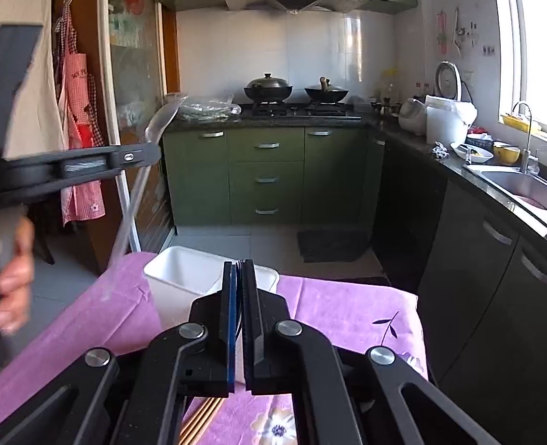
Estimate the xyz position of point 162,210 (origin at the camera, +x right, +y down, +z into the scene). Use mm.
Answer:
(-711, -71, 1825)

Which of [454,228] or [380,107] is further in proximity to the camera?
[380,107]

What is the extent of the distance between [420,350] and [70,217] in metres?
1.40

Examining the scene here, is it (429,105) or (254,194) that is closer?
(429,105)

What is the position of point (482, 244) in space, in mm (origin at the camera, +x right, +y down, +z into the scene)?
(645, 81, 744)

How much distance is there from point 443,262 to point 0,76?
1.21 m

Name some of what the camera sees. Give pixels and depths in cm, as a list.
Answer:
- holder (178, 273): 34.4 cm
- wooden chopsticks (199, 418): 29.7 cm

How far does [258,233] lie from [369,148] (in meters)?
0.95

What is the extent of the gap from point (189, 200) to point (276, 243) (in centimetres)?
64.5

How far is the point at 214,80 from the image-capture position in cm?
201.5

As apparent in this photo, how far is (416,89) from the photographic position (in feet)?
5.82

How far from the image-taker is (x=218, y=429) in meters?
0.29

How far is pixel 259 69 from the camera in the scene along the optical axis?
2002mm

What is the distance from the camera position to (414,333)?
415 mm

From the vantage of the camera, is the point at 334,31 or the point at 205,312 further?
the point at 334,31

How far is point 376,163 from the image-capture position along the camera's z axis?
1629 millimetres

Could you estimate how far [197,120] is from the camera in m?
1.72

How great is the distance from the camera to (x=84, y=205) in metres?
1.15
